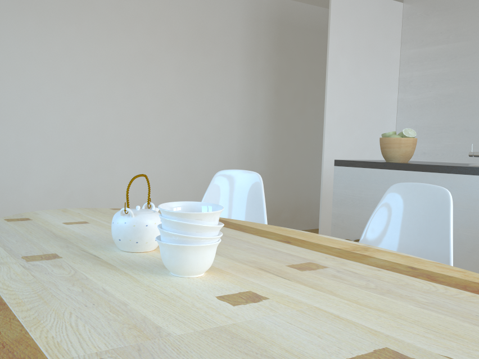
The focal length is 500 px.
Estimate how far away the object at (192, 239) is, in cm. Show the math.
Opposite edges: (157, 227), (222, 235)
Physical size ≈ 15.0 cm
Size in pixels = √((222 - 157)² + (235 - 227)²) = 65 px
Distance from the camera = focal length · physical size / size in pixels = 500 · 15.0 / 65 = 115.4 cm
